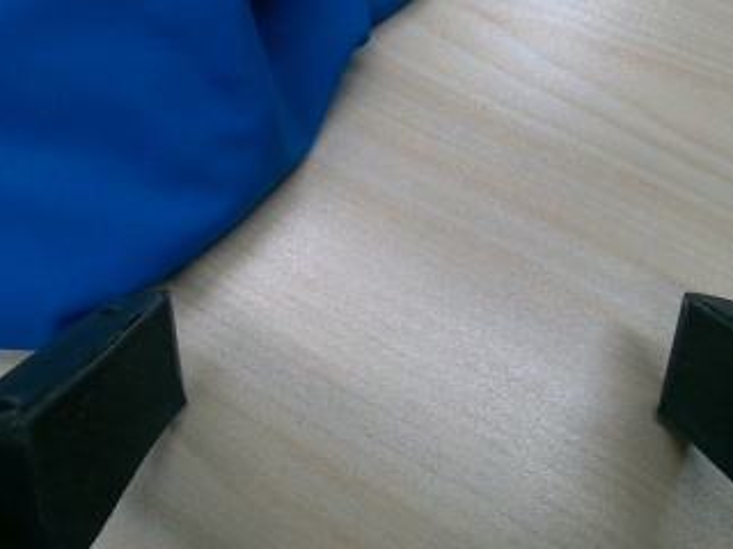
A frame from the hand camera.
How far would I have to move to get from the surface at (79, 165) to the surface at (695, 172) in a straight line in mm? Just the number. -> 134
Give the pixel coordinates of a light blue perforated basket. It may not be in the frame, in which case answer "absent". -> absent
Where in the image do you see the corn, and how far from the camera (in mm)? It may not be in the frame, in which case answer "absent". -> absent
Locate the cloth and estimate the distance from the camera (mm). It may not be in the frame, in which case answer "absent". -> (60, 149), 96 millimetres
